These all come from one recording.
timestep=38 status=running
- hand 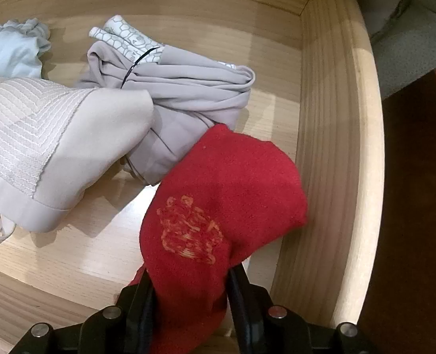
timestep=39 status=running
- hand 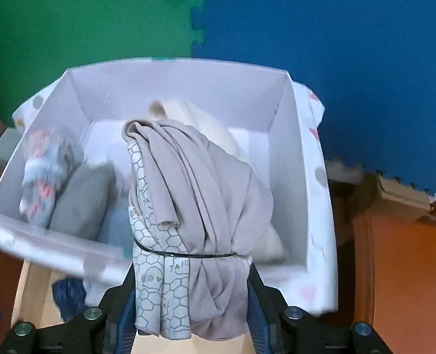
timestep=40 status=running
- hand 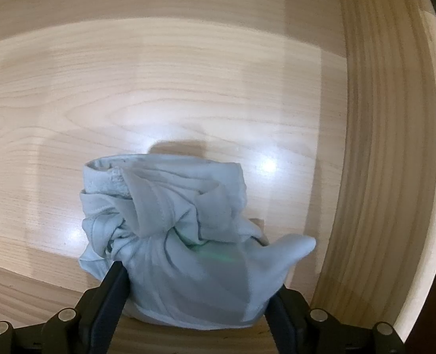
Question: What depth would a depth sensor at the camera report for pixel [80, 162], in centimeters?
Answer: That's 14.3 cm.

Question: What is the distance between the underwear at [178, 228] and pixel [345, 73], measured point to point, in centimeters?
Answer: Straight line: 16.4 cm.

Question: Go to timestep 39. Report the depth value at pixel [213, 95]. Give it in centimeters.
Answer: Approximately 34.9 cm.

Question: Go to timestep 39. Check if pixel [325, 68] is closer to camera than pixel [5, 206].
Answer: no

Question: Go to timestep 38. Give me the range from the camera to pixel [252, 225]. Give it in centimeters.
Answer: 10.6 cm or so.

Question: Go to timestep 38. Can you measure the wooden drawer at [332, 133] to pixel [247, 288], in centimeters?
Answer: It's about 9.6 cm.

